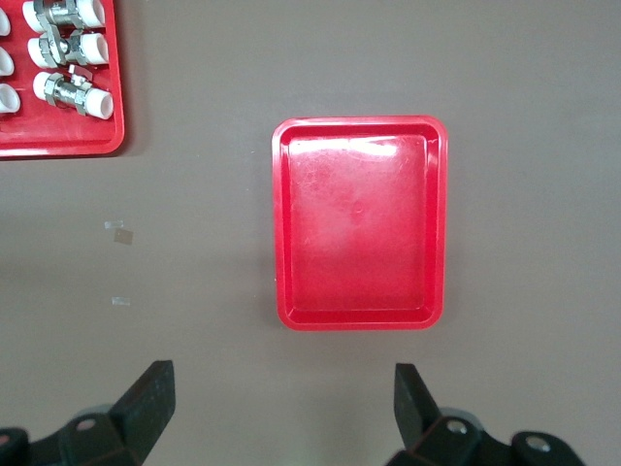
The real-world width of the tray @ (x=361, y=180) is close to 26.2 cm.
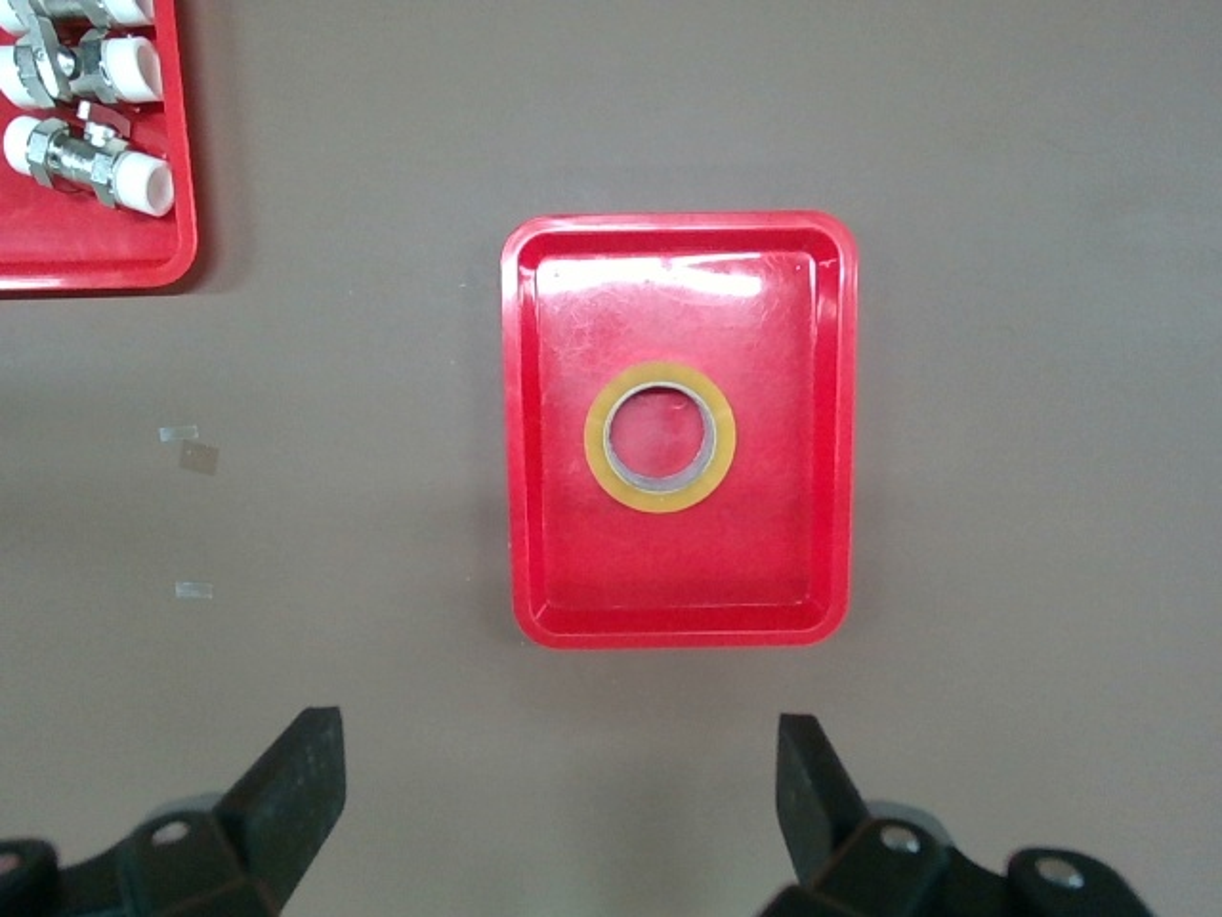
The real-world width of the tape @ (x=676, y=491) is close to 11.1 cm.
